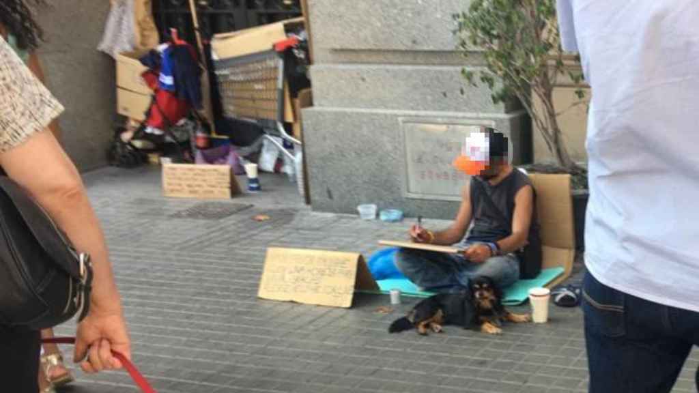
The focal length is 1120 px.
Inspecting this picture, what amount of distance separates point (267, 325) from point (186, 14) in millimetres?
5314

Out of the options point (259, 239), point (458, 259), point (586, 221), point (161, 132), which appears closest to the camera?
point (586, 221)

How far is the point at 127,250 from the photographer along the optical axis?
7.32m

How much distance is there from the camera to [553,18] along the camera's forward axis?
5953 mm

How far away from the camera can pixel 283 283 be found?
595 cm

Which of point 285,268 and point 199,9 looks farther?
point 199,9

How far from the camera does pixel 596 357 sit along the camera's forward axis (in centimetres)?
220

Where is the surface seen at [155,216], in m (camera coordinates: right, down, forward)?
(-1.41, 0.15, 8.19)

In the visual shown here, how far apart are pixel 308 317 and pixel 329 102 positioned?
2.47 m

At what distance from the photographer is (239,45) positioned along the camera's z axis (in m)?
9.18

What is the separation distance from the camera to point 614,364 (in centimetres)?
215

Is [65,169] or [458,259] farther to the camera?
[458,259]

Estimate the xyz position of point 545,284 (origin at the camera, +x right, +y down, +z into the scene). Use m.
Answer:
(1.00, 0.45, 5.70)

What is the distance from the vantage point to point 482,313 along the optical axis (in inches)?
207

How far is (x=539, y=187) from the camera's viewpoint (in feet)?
19.5

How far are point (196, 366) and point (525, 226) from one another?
1.77m

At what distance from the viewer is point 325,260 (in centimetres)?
580

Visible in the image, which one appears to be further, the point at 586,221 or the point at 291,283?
the point at 291,283

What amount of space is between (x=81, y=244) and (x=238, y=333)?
3.20 metres

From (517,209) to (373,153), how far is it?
6.66ft

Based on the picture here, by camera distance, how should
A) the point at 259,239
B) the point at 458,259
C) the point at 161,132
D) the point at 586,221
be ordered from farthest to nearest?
the point at 161,132, the point at 259,239, the point at 458,259, the point at 586,221

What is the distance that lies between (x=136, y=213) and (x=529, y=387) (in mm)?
4529

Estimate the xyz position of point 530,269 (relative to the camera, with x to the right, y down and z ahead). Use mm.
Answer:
(932, 379, 5801)
